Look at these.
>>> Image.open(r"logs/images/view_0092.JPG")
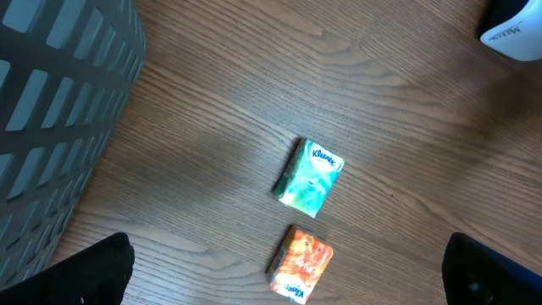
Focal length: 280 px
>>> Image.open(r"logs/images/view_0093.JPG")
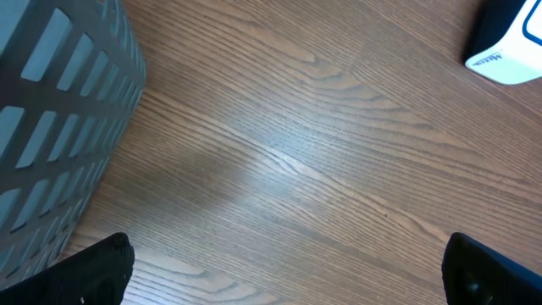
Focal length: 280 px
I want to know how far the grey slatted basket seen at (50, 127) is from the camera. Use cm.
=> 13.1
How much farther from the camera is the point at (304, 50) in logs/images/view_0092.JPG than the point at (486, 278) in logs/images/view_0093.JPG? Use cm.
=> 24.0
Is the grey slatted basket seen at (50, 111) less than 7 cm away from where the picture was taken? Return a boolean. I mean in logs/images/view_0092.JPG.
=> False
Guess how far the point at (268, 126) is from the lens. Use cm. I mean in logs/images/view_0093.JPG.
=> 32.4
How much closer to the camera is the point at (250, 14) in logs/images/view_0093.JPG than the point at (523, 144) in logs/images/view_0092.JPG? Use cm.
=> 6.9
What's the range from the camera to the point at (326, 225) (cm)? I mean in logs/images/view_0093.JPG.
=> 34.4
